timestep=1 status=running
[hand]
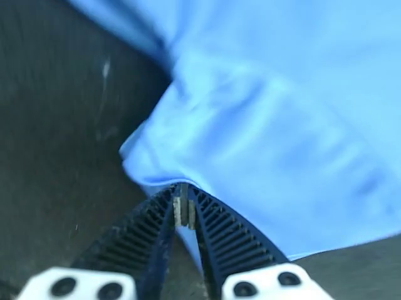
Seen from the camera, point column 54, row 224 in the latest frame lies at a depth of 0.17 meters.
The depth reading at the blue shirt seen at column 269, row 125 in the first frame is 0.13 meters.
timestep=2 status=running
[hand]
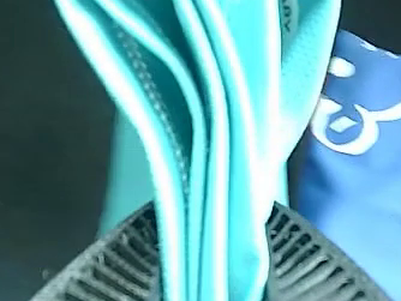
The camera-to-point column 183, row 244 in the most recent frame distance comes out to 0.11 meters.
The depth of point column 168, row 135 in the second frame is 0.12 meters.
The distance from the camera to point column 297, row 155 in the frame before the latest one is 0.14 meters.
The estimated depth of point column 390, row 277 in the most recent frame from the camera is 0.24 meters.
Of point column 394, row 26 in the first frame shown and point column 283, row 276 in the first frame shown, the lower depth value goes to point column 283, row 276 in the first frame shown.
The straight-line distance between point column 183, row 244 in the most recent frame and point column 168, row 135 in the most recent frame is 0.02 meters.
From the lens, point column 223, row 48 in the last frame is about 0.11 meters away.
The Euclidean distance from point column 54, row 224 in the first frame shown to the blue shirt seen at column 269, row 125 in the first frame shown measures 0.13 meters.
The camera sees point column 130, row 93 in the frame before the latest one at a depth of 0.14 meters.
